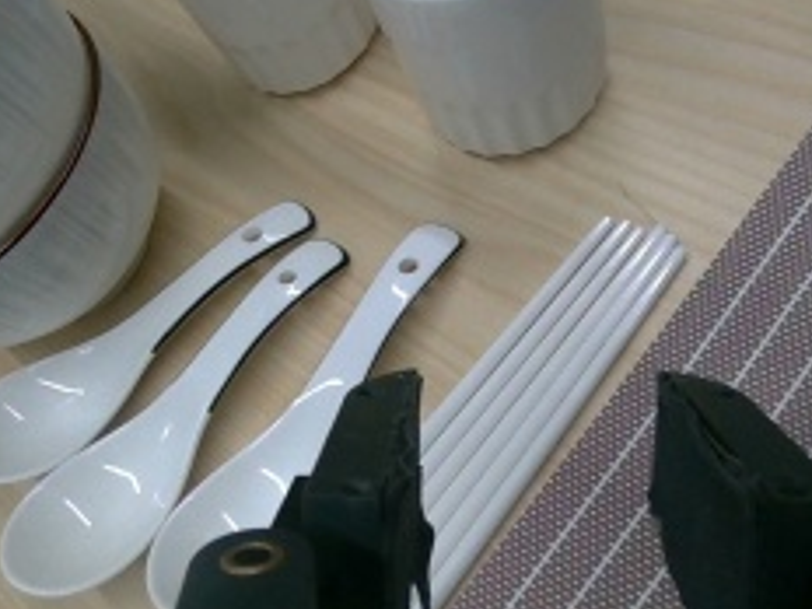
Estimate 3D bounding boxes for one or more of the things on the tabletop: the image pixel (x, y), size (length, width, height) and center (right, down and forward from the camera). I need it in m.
- white ceramic spoon: [96, 512], [0.130, 0.038, 0.022], [-0.070, 0.030, 0.238] m

